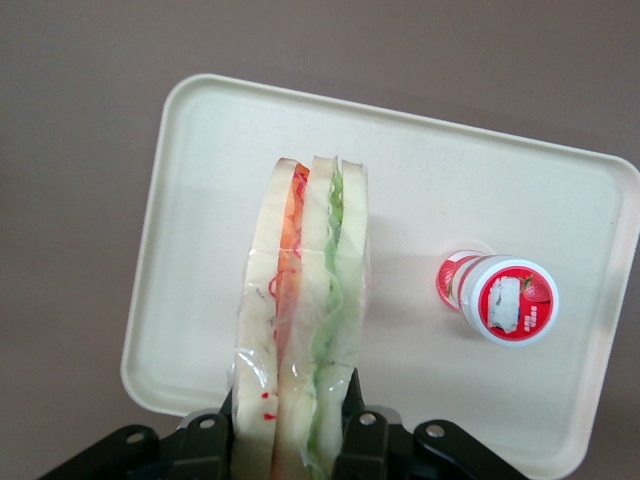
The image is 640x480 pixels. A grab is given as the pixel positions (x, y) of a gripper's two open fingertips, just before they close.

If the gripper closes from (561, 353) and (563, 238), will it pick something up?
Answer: No

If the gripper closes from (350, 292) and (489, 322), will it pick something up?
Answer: No

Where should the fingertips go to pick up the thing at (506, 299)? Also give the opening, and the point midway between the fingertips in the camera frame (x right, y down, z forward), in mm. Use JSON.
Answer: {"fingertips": [[471, 348], [517, 240]], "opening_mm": 70, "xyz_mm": [103, 30, 232]}

